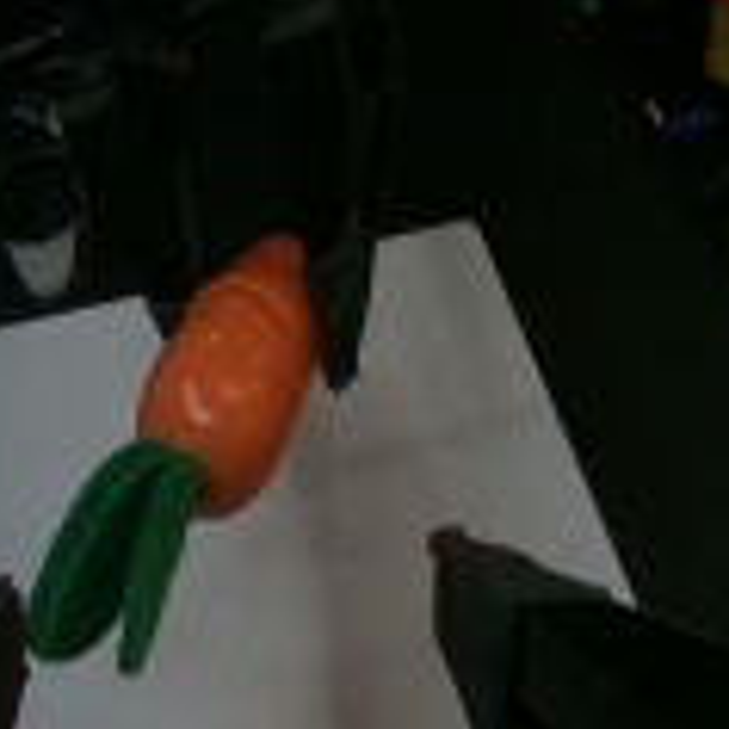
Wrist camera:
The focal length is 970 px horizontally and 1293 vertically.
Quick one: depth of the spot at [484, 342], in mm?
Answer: 468mm
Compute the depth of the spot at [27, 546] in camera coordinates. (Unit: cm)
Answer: 39.6cm
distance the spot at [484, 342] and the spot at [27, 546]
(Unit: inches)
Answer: 8.7in
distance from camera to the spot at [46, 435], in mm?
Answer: 428mm
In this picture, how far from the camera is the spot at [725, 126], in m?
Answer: 0.885m
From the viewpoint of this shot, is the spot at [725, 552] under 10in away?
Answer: no
